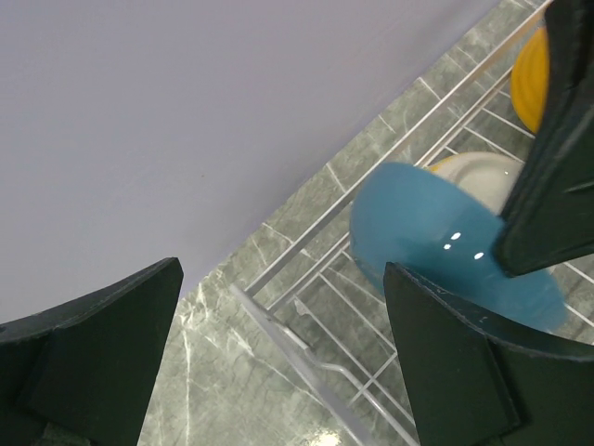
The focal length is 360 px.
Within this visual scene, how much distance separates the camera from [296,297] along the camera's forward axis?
330mm

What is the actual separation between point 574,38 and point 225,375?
316 millimetres

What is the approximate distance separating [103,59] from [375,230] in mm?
159

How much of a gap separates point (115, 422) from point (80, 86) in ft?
0.526

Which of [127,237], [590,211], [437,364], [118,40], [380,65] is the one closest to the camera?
[437,364]

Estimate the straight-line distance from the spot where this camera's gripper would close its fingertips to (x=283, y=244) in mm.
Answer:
206

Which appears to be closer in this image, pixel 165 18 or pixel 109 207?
pixel 165 18

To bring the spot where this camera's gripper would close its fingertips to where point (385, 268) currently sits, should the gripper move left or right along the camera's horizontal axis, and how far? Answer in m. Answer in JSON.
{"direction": "right", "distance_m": 0.044}

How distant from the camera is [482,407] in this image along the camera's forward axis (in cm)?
7.2

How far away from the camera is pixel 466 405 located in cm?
7.8

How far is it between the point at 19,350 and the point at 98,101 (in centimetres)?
16.6

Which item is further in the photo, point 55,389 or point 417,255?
point 417,255

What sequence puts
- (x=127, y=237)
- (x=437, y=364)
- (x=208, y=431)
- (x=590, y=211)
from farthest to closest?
(x=208, y=431), (x=127, y=237), (x=590, y=211), (x=437, y=364)

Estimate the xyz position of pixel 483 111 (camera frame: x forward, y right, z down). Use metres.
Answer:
(0.374, 0.194, -0.118)

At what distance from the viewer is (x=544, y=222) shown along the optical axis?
12.9cm

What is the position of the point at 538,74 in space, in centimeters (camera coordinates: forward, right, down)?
(29.2, 19.8, -12.2)

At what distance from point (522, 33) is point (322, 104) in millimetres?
168

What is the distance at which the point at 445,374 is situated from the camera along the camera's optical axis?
0.295 feet

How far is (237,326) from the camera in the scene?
32.9 centimetres

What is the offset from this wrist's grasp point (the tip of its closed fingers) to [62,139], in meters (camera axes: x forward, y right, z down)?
(0.042, -0.118, -0.063)

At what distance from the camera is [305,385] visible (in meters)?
0.298

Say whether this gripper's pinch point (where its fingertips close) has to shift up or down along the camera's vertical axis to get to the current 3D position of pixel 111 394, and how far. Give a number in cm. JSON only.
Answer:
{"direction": "down", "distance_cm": 2.7}

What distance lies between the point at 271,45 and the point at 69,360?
0.755ft

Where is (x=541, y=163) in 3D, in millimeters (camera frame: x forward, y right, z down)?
(135, 92, -23)

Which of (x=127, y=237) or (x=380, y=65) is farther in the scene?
(x=380, y=65)

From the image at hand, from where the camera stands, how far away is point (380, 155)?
37.6cm

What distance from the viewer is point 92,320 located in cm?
8.5
